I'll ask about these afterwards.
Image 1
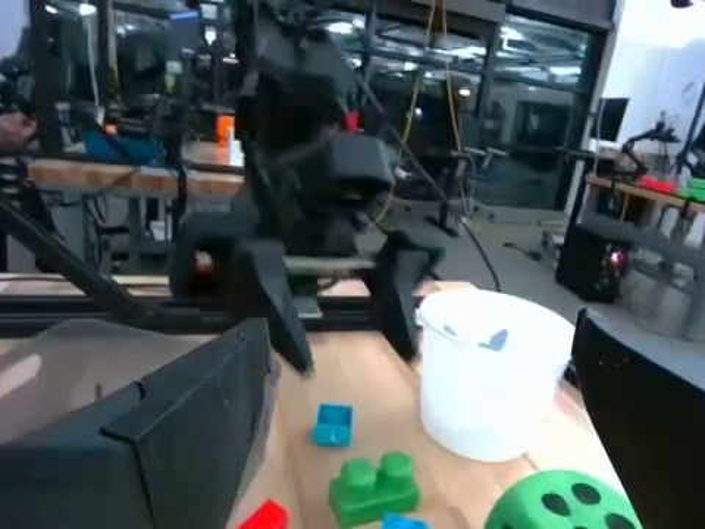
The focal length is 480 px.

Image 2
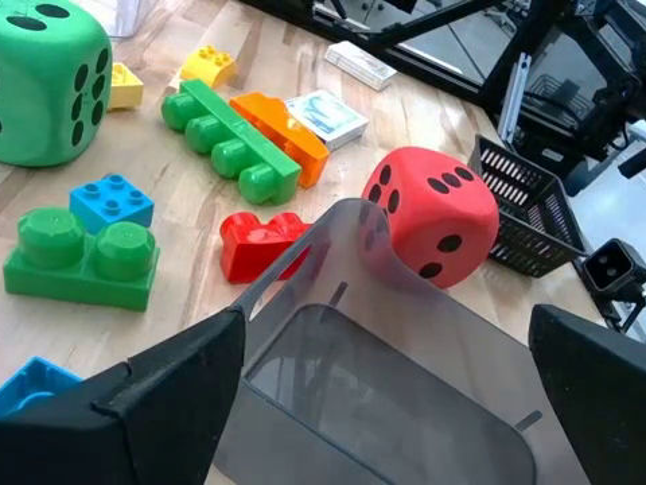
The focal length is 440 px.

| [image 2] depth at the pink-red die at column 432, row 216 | 28.3 cm. |
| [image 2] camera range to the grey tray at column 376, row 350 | 27.9 cm. |
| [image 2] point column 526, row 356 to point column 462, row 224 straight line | 9.4 cm. |
